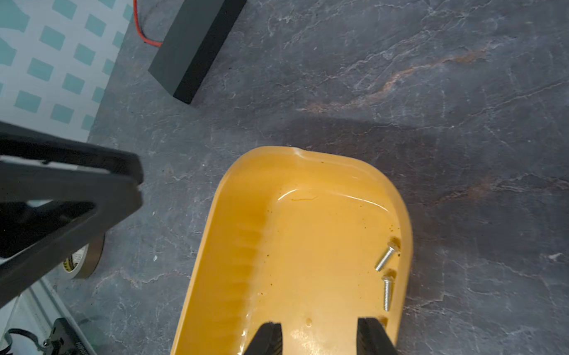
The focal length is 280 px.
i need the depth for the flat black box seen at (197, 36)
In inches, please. 16.0
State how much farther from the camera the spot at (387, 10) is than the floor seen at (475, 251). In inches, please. 3.4
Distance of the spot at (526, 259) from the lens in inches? 6.3
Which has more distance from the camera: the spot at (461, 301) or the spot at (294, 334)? spot at (294, 334)
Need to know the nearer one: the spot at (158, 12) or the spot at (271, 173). spot at (271, 173)
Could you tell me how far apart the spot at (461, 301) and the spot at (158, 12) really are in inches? 25.0
